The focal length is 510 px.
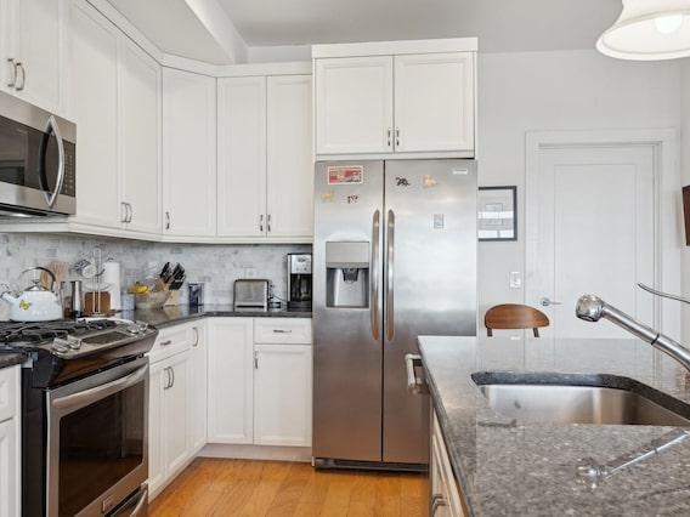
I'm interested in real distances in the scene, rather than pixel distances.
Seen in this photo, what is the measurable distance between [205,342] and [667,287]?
3.06 meters

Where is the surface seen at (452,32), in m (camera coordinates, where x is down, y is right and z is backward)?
(-1.52, 0.72, -3.46)

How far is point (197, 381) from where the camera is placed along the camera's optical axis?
2.95 meters

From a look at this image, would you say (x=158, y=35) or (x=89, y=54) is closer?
(x=89, y=54)

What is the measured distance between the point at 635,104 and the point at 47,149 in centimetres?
361

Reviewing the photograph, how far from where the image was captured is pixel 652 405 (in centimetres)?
120

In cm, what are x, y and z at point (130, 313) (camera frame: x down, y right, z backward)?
(32, -125, -295)

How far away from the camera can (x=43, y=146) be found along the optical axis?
6.37 ft

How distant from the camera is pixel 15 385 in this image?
1.51m

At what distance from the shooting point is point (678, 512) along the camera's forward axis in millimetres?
574

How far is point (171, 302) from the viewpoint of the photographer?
3436 millimetres

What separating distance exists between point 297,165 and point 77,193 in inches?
55.6

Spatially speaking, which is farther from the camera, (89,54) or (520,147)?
(520,147)

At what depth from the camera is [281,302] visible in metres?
3.55

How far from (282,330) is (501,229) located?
5.62ft

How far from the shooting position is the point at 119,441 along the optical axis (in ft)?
6.51

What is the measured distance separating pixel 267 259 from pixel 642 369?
2.62 meters

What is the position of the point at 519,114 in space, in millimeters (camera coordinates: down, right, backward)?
(-1015, 1228, -3648)

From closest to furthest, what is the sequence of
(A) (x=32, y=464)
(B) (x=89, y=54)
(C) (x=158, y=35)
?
1. (A) (x=32, y=464)
2. (B) (x=89, y=54)
3. (C) (x=158, y=35)

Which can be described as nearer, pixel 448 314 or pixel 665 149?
pixel 448 314

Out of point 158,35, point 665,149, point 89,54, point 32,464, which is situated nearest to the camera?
point 32,464

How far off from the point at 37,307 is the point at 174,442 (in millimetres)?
1037

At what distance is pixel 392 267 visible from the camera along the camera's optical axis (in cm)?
288
